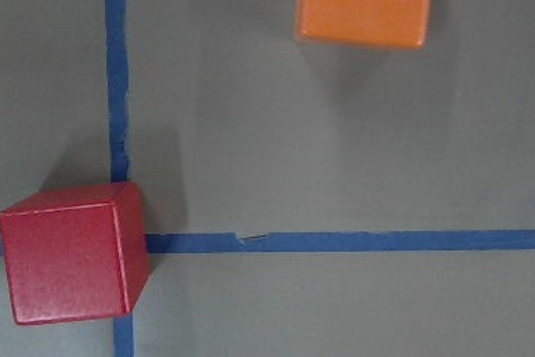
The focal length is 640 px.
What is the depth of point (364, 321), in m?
0.319
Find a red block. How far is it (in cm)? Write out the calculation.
Location: (73, 244)
Endpoints: (67, 188), (82, 319)
Apparent size = √((82 - 67)² + (319 - 188)²) = 132 px
Physical size ≈ 5.9 cm
Depth = focal length · physical size / apparent size = 640 · 5.9 / 132 = 28.6 cm
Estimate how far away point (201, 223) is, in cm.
31.2
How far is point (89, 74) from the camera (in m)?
0.301
